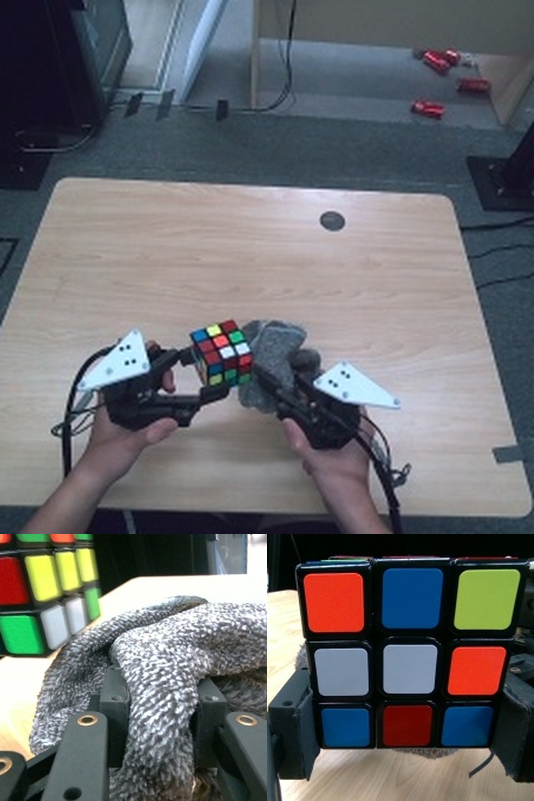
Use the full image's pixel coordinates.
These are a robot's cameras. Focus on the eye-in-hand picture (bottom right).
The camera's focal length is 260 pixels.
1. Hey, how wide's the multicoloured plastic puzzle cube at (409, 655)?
61 mm
